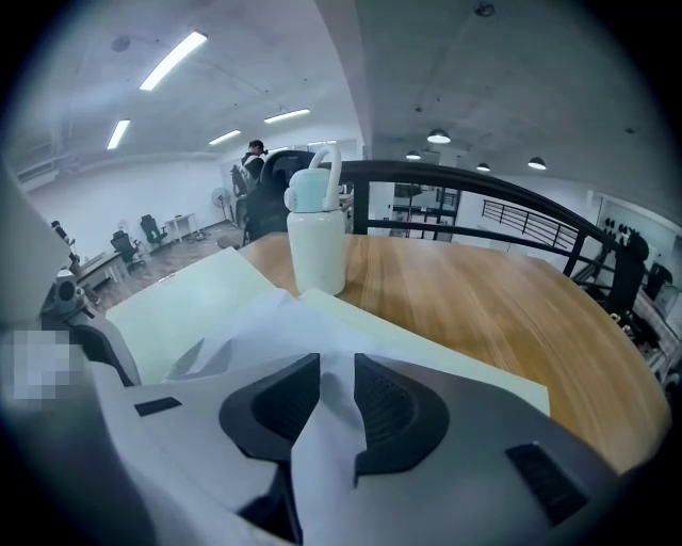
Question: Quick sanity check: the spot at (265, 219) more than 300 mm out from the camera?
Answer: Yes

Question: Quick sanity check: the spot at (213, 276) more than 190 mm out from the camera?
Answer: Yes

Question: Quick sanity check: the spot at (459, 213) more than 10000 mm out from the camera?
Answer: No

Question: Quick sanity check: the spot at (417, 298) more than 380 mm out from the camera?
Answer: No

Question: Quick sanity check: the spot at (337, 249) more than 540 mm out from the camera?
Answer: No

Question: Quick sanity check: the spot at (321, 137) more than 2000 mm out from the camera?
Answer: Yes

